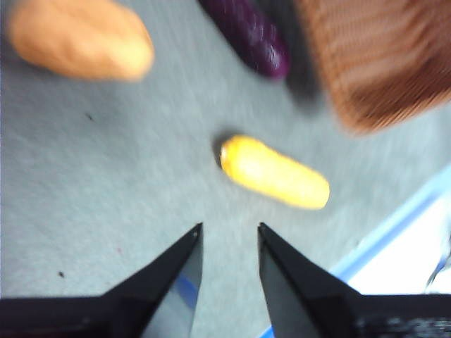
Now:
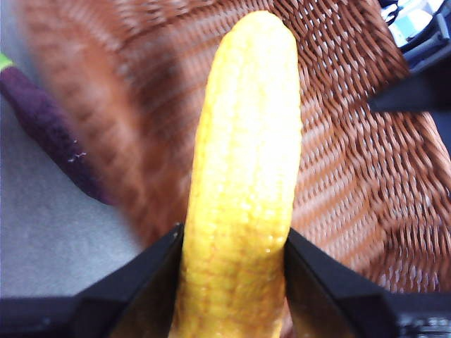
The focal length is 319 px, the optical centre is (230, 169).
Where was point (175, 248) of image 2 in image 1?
on the gripper
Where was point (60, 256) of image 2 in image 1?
[235, 115]
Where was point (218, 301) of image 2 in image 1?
out of view
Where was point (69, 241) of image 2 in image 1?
[239, 103]
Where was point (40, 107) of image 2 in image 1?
out of view
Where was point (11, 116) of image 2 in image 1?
out of view
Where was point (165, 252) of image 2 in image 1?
on the gripper
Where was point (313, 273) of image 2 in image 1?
on the gripper
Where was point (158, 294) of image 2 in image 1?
on the gripper
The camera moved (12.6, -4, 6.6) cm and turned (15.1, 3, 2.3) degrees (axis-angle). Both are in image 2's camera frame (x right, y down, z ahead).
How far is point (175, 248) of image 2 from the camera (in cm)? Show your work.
Same point in image 1: it moves with the camera, so can't triangulate
Estimated depth: about 11.4 cm
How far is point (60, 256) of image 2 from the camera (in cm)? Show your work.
Same point in image 1: (235, 115)
Lens distortion: small
Without the rotation = (235, 115) rotated by (-15.1, -3, -2.3) degrees = (218, 200)
Shift in x = 218 - 60 = 158 px
Pixels from centre = 218 - 230 = -12 px
Depth = (focal length * move right - pixels from centre * move ahead) / shift = (319 * 12.6 - (-12) * 6.6) / 158 = (4019.4 - (-79.2)) / 158 = 4098.6 / 158 = 25.9 cm
